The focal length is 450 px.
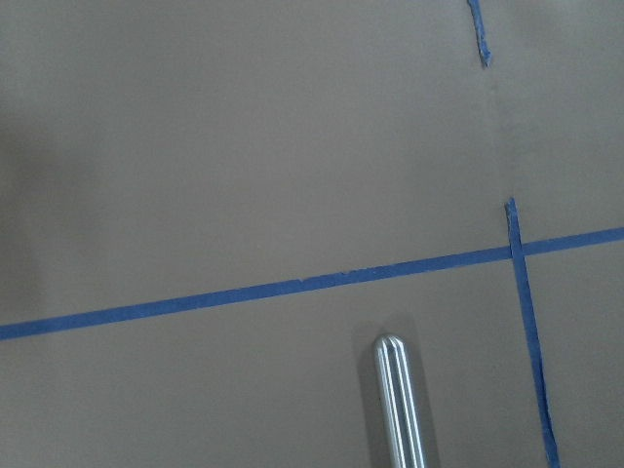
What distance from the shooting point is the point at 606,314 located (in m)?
0.351

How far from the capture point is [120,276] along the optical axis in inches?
12.53

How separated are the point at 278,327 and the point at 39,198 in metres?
0.190

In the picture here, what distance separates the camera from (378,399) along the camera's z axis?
1.081 ft

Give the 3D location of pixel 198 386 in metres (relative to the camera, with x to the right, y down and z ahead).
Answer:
(-0.080, 0.105, 0.318)

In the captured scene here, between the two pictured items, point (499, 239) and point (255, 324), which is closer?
point (255, 324)

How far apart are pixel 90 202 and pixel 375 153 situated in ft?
0.686

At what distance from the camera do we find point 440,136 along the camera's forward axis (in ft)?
1.140

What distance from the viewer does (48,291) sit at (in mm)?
313

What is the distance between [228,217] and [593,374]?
0.988ft

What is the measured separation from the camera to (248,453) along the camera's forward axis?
318 mm

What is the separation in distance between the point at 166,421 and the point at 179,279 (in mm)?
99

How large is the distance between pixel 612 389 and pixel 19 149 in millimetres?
473

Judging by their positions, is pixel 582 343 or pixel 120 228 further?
pixel 582 343

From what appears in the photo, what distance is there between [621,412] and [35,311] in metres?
0.438

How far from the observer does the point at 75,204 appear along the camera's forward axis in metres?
0.319

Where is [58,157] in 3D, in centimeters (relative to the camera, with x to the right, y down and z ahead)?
(-18.0, -5.6, 32.0)

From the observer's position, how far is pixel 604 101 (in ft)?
1.189

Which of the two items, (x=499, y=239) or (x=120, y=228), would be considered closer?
(x=120, y=228)

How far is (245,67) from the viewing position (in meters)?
0.337

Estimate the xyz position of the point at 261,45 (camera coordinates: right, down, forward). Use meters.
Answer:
(-0.038, -0.143, 0.339)
